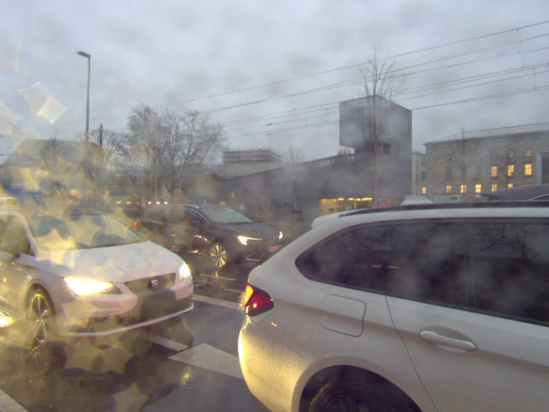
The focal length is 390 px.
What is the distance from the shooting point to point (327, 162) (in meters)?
46.6

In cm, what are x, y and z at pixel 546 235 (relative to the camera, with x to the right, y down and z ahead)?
(117, 12, 174)

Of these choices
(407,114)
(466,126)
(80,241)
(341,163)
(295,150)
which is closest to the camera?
(80,241)

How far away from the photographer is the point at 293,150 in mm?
25920

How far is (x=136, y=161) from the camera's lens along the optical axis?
65.0 meters

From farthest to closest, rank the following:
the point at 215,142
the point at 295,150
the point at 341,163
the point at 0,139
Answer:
the point at 215,142
the point at 341,163
the point at 0,139
the point at 295,150

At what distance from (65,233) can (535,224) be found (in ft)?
22.5

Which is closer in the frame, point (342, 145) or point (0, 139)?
point (0, 139)

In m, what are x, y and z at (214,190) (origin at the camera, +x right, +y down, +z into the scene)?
(-9.14, -2.26, 59.87)

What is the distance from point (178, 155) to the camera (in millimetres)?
70471

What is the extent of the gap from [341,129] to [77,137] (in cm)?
5128

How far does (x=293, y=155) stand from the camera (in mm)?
26108

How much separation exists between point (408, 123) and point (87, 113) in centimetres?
3969

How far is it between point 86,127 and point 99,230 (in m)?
15.0

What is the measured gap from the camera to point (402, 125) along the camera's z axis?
4755cm

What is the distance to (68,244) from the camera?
5769 mm

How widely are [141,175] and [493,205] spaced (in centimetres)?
6186

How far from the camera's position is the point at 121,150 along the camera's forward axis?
7047 cm

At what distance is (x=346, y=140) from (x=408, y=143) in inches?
355

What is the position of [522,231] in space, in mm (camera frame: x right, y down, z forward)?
(1093, 109, 1780)

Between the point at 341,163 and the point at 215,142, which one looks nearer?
the point at 341,163

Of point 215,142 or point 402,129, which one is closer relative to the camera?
point 402,129

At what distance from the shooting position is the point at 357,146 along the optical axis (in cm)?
4713
